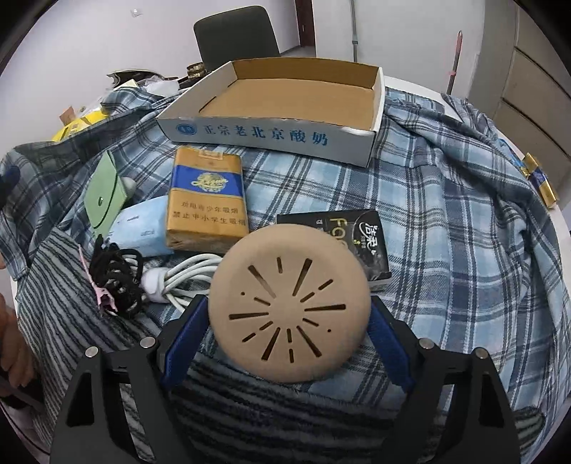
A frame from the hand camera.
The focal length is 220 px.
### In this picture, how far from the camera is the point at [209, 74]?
The camera is 9.6 inches from the point at [209, 74].

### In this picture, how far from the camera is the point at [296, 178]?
The camera is 7.0 inches from the point at [296, 178].

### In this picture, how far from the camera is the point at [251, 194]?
The camera is 6.8 inches from the point at [251, 194].

